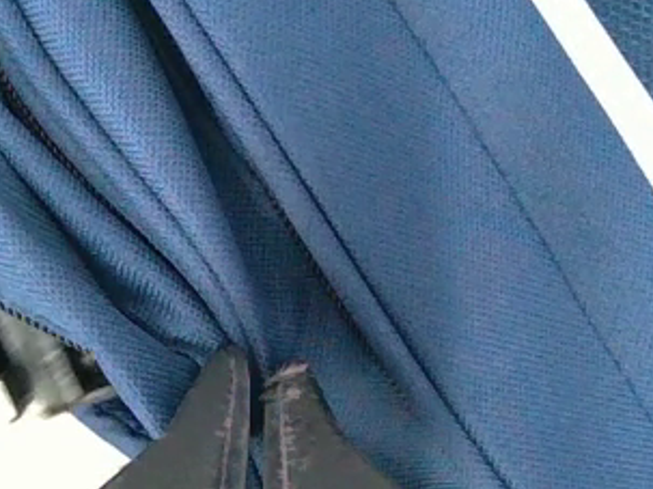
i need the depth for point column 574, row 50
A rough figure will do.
~0.16 meters

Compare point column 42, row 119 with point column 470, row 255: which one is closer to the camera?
Point column 42, row 119

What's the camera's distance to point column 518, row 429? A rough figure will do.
~0.15 meters

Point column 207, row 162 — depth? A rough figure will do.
~0.14 meters

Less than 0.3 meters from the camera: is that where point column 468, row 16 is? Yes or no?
Yes

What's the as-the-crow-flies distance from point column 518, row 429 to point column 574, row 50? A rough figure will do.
~0.06 meters

